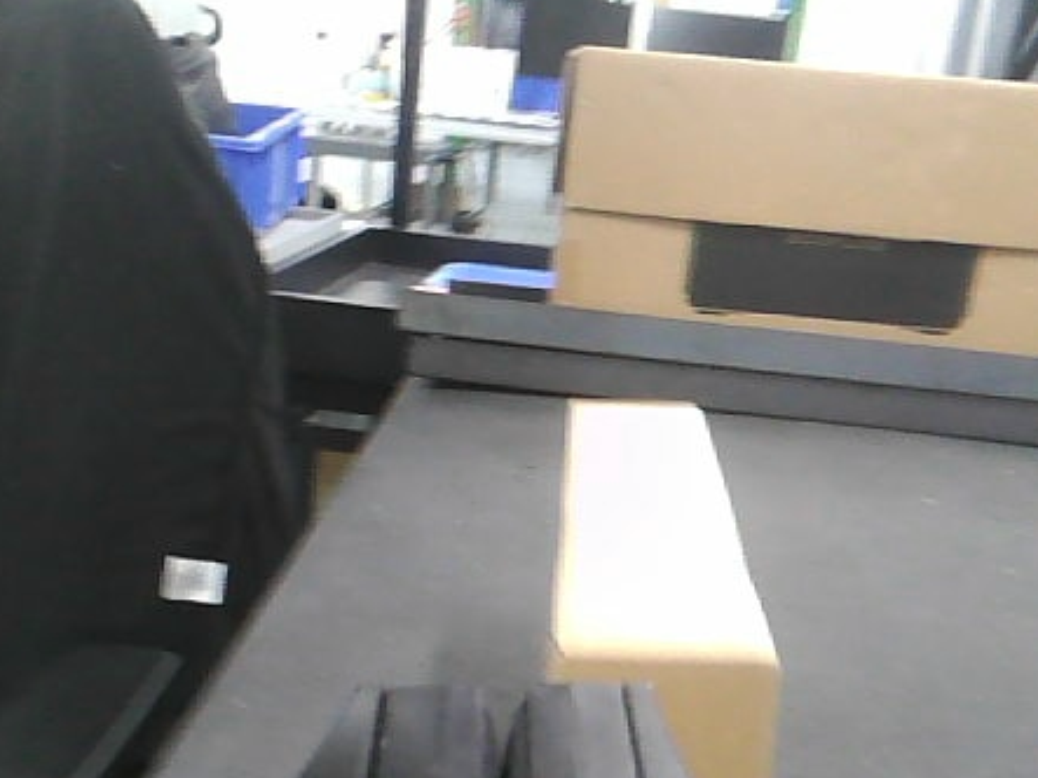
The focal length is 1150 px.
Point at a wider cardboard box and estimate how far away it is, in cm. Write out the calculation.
Position in the image: (943, 212)
Edges: (838, 332), (861, 73)
Size in the image = √((861 − 838)² + (332 − 73)²) = 260 px
True size ≈ 21.8 cm
Depth = focal length × true size / size in the image = 1150 × 21.8 / 260 = 96.4 cm
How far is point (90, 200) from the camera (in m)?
0.832
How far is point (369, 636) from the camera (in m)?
0.579
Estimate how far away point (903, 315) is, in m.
1.005
